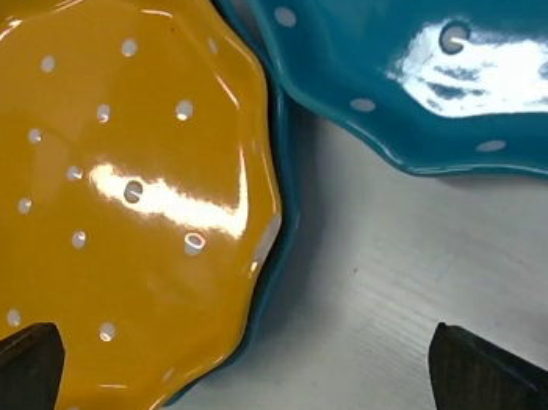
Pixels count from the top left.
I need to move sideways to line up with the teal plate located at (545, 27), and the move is 87 mm right.
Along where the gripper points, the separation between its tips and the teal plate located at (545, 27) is 82 mm.
